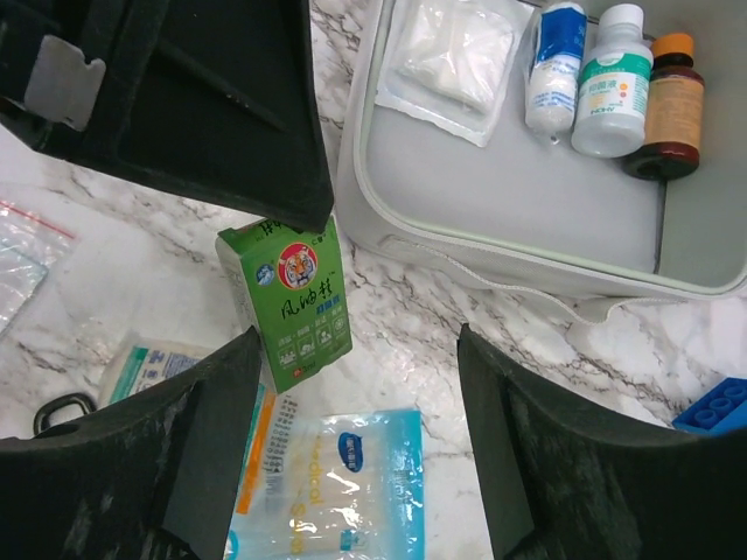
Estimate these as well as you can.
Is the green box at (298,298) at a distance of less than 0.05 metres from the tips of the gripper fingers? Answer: yes
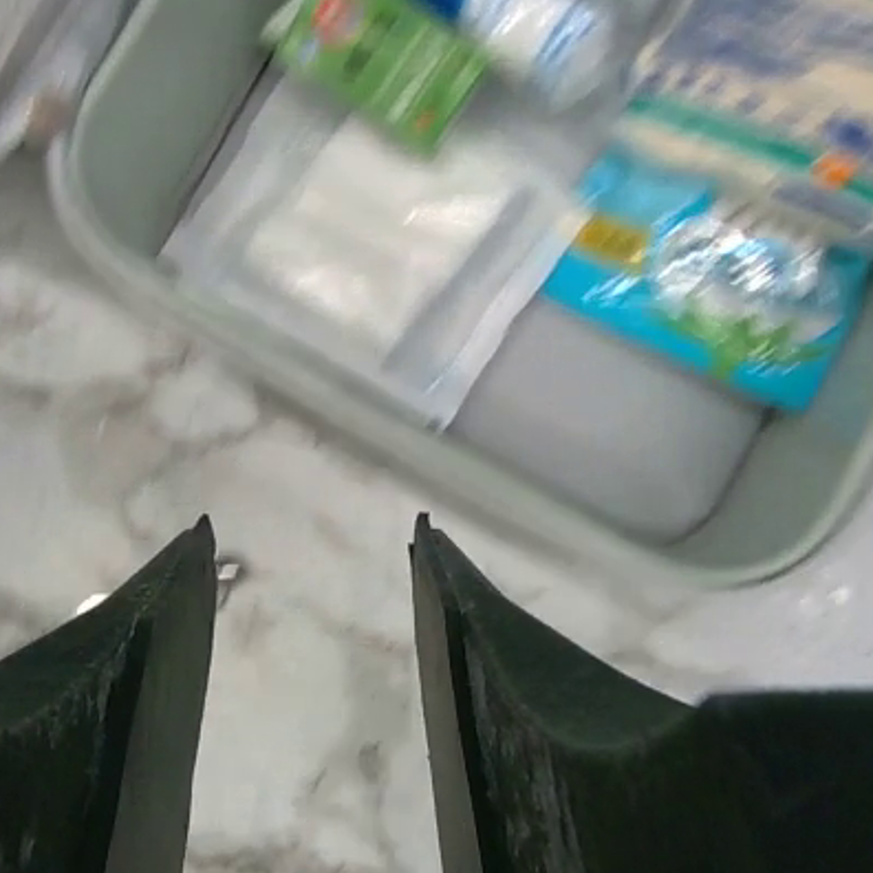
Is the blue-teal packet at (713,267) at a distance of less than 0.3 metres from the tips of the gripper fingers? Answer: yes
